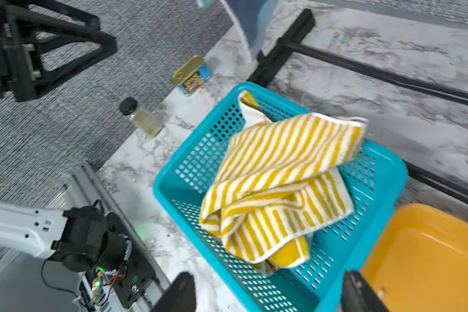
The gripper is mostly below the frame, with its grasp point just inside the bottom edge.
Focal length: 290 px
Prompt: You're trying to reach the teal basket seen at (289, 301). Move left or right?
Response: right

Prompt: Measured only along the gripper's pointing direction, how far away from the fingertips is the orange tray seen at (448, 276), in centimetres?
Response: 20.0 centimetres

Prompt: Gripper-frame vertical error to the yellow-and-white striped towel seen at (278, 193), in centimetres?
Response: 20.3 centimetres down

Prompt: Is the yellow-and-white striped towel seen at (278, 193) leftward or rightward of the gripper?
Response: right

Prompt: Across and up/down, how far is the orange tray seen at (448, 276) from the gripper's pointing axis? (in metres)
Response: 0.236 metres right / 0.251 metres down

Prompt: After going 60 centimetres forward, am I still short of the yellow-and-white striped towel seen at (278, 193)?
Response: nope

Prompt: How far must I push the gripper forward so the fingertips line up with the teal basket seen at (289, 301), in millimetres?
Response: 204 millimetres

